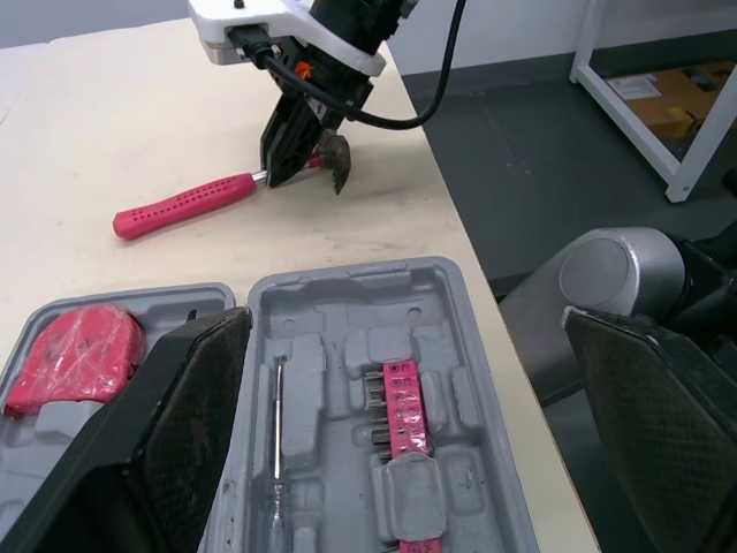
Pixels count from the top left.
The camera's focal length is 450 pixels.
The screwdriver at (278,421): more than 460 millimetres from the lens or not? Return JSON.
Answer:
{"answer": false}
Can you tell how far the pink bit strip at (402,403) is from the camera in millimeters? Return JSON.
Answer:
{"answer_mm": 207}
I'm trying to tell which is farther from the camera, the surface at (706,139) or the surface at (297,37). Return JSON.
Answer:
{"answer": "surface at (706,139)"}
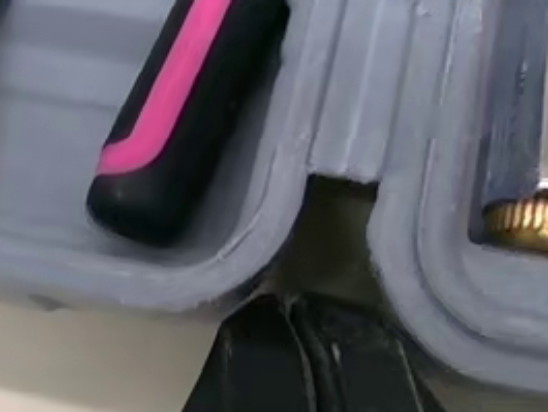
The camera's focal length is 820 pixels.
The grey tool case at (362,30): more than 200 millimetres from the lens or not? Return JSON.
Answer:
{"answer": false}
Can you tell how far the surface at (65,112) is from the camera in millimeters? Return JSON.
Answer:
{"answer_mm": 109}
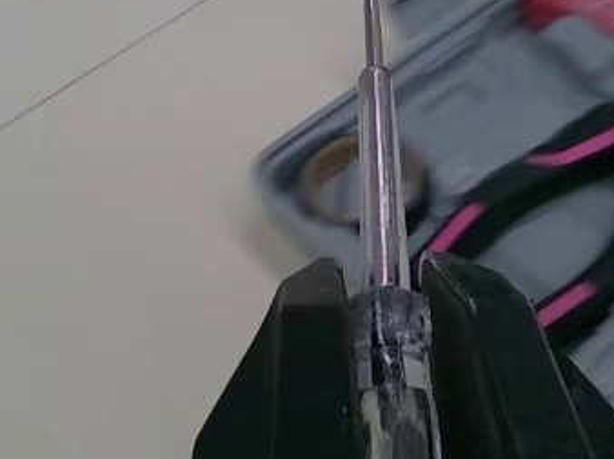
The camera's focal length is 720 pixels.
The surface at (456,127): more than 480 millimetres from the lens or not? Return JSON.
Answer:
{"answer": false}
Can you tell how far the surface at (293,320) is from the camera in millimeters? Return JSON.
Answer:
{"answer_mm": 81}
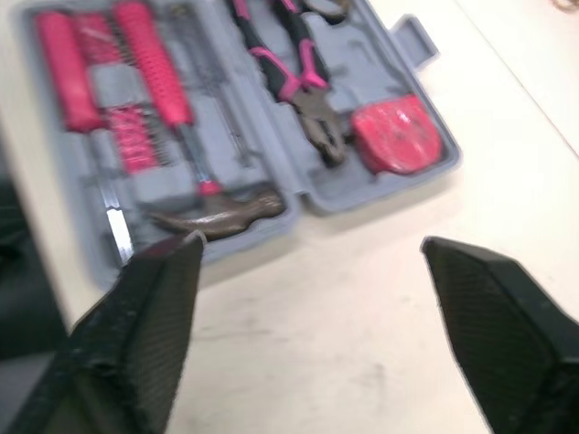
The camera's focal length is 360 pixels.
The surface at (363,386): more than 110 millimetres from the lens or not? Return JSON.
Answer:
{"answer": true}
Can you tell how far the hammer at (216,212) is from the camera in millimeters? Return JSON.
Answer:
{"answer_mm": 200}
